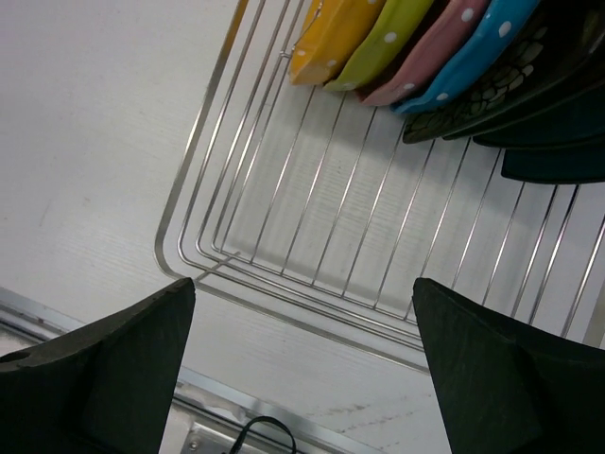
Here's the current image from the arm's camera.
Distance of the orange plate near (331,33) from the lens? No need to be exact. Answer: 24 centimeters
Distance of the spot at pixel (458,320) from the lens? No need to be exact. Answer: 10 centimeters
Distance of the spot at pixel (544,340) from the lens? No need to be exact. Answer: 8 centimeters
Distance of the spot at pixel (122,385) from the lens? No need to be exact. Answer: 9 centimeters
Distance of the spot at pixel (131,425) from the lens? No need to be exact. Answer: 10 centimeters
